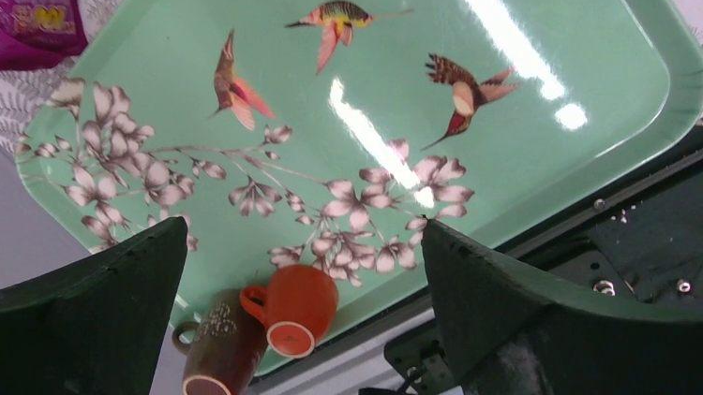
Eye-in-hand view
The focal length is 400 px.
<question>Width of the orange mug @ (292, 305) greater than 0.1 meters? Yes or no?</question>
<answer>No.</answer>
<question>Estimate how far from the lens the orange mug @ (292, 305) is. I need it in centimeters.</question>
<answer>31.9 centimeters from the camera.</answer>
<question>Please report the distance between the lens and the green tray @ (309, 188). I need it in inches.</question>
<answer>I'd estimate 12.6 inches.</answer>
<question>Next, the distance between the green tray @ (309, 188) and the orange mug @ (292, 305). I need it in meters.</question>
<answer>They're about 0.094 meters apart.</answer>
